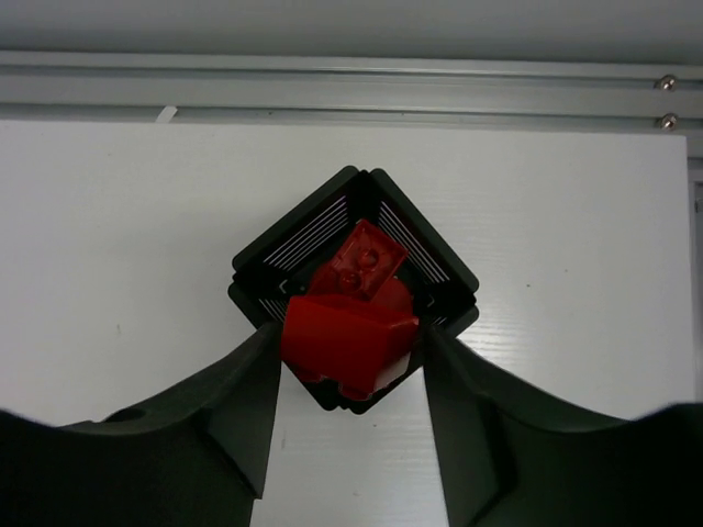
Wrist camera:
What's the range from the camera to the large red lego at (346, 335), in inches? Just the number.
5.6
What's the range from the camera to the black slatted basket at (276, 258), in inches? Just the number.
8.3
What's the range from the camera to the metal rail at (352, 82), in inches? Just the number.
12.5
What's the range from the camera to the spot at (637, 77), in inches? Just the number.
12.5
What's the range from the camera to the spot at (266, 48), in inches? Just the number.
12.9
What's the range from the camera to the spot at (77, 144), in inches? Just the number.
11.8
